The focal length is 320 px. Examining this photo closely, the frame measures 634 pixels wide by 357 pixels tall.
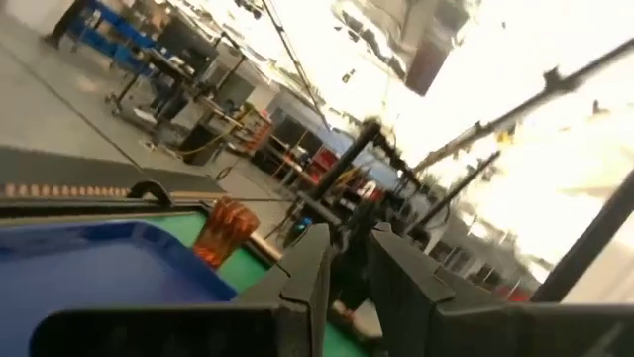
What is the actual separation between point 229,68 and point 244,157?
133.7 cm

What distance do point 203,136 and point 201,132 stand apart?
0.198ft

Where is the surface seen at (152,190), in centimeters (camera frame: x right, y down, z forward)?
(-34.0, 1.9, 64.8)

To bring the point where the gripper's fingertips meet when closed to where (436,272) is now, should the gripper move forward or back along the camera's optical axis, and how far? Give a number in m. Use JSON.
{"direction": "back", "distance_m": 0.038}

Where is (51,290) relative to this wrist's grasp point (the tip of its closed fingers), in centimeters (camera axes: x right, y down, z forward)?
(-27.3, 8.7, 20.1)

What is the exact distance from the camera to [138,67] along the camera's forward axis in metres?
4.139

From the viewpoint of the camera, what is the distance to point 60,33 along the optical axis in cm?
418.0

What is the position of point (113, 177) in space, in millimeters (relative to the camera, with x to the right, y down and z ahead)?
(-1665, -38, 2567)

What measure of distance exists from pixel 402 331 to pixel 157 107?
482.1 centimetres

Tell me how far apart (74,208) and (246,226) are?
0.248 metres

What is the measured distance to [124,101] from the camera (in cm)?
414.6

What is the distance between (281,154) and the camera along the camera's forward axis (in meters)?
5.132

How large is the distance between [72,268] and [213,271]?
0.201 metres

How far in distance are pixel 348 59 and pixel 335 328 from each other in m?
4.317

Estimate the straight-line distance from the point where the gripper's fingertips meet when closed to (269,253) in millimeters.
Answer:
692

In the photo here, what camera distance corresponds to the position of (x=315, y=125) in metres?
5.061

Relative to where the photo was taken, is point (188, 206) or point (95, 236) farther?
point (188, 206)

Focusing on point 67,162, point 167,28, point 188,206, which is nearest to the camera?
point 188,206

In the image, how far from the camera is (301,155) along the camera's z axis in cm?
512.0

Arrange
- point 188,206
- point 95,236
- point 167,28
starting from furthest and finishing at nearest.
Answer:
point 167,28 → point 188,206 → point 95,236

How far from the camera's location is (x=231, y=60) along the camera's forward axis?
15.581 feet

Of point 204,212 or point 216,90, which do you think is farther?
point 216,90

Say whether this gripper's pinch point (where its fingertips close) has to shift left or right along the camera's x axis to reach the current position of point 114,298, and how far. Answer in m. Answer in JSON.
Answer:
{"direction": "left", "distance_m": 0.239}

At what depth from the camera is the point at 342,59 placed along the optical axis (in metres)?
4.493

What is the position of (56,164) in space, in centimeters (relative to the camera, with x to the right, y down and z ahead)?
(-181.7, -12.2, 219.3)

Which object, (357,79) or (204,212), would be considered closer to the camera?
(204,212)

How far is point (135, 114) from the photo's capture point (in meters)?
4.114
